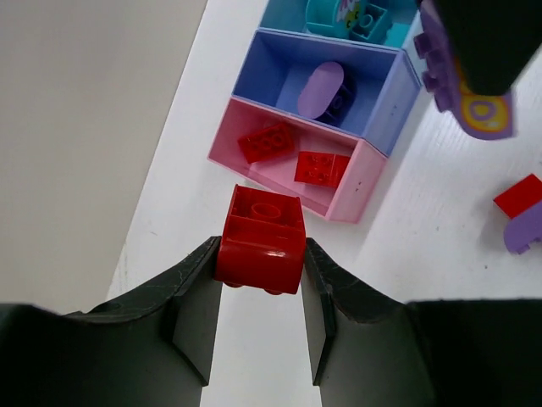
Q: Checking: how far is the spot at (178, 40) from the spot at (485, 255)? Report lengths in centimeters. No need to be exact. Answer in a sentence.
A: distance from the spot at (178, 40) to the spot at (485, 255) is roughly 49cm
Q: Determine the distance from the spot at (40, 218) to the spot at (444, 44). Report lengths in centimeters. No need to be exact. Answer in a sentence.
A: The direct distance between the spot at (40, 218) and the spot at (444, 44) works out to 51cm.
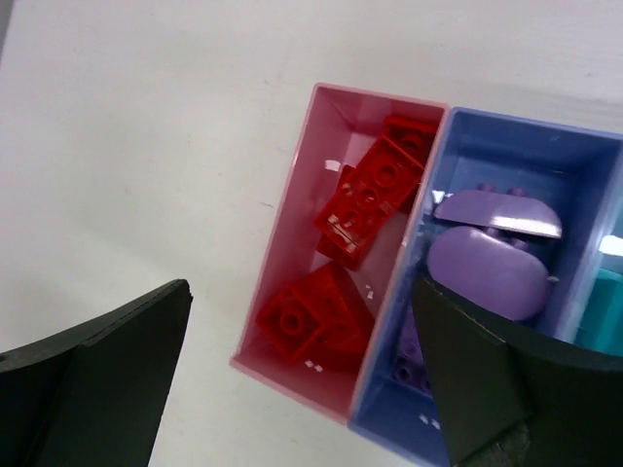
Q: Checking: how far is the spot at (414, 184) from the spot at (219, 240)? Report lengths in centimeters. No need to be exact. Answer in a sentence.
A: distance from the spot at (414, 184) to the spot at (219, 240) is roughly 18cm
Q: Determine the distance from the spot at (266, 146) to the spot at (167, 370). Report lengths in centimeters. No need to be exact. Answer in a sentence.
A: The direct distance between the spot at (266, 146) and the spot at (167, 370) works out to 21cm.
